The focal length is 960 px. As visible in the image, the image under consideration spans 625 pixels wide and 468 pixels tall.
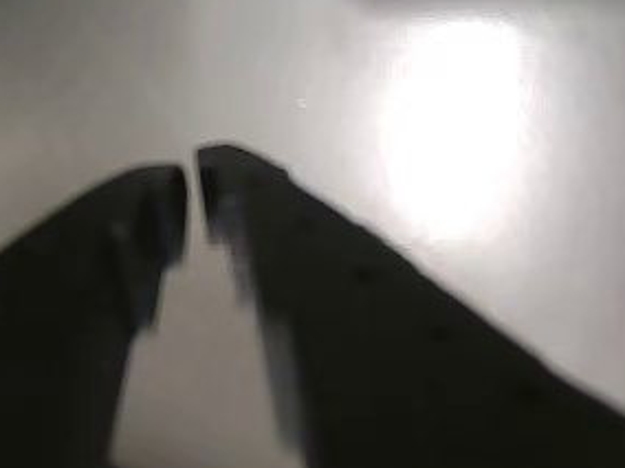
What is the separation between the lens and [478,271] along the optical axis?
0.158 m

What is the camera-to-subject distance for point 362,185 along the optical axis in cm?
15.9

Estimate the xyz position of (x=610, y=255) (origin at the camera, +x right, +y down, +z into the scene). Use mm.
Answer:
(47, 3, 143)

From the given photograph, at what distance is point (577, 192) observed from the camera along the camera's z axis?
139mm

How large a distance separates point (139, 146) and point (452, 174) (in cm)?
6.3

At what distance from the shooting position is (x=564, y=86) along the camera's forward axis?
0.129m

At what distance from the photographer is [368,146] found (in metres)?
0.153

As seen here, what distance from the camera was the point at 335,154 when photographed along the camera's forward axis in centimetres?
15.8

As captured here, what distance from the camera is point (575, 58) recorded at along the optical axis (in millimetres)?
126

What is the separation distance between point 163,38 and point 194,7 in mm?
10

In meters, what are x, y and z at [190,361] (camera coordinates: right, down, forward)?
(-0.028, 0.029, 0.217)

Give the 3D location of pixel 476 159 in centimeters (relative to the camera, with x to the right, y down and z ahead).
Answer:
(2.5, -1.2, 14.5)

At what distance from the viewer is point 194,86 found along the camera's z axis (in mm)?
163

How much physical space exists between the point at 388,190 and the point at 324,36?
2.8 cm

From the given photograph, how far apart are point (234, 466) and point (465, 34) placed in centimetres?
14.4

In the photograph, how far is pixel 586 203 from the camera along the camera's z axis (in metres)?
0.139
